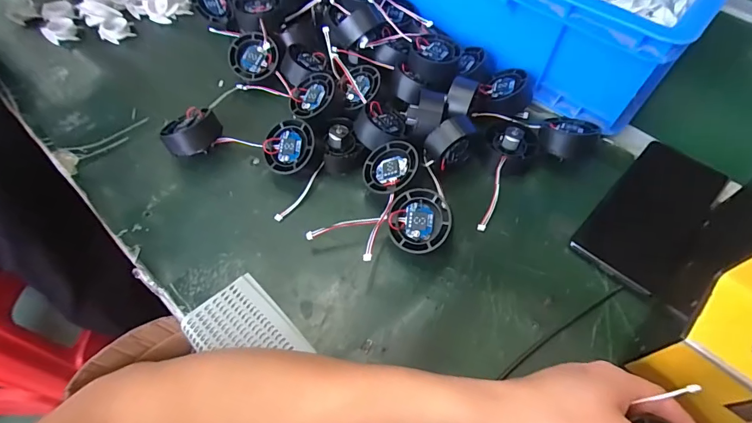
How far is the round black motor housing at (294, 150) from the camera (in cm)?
38.8
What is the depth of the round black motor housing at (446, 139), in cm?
38.6
